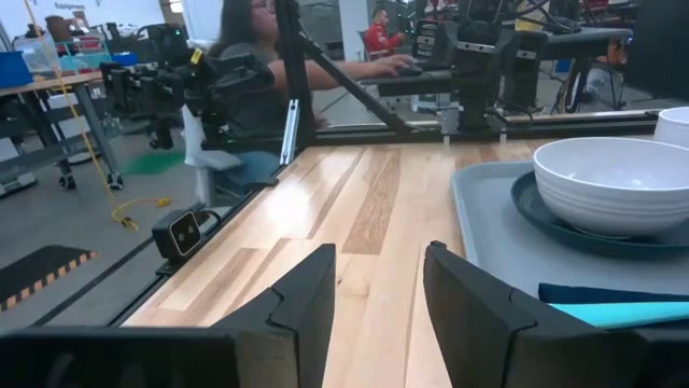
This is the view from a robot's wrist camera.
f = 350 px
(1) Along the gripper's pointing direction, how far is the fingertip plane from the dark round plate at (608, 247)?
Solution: 19.1 centimetres
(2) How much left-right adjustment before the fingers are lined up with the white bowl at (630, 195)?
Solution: Right: 23.7 centimetres
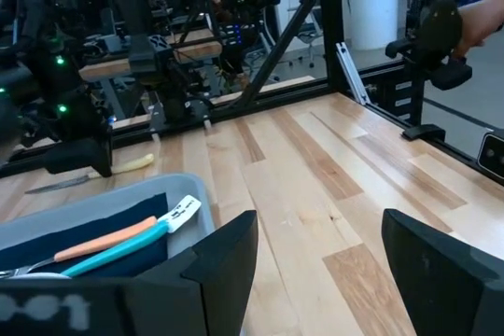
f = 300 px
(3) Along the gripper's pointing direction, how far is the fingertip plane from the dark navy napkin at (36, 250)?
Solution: 20.6 centimetres
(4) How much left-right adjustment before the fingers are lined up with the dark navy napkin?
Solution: Left: 32.0 centimetres
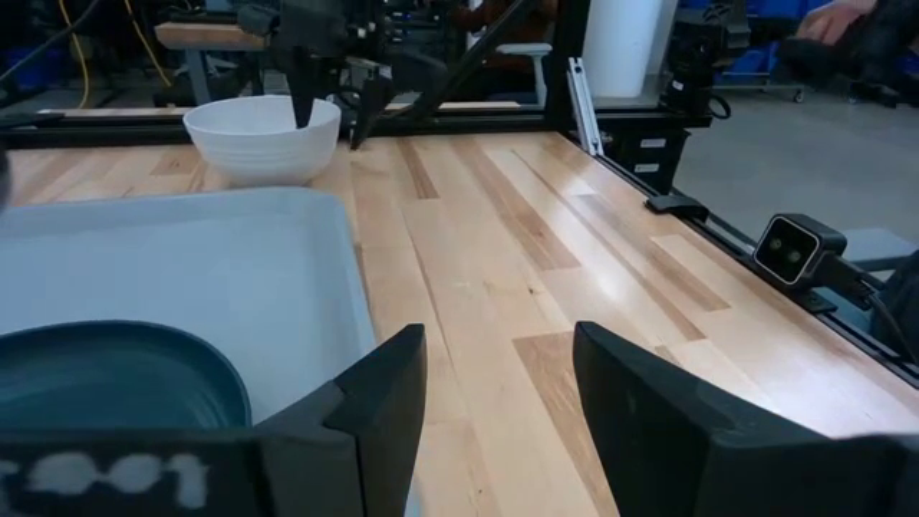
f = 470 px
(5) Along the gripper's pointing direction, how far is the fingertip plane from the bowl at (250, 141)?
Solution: 34.8 centimetres
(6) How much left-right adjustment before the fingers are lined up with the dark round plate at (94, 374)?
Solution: Left: 20.3 centimetres
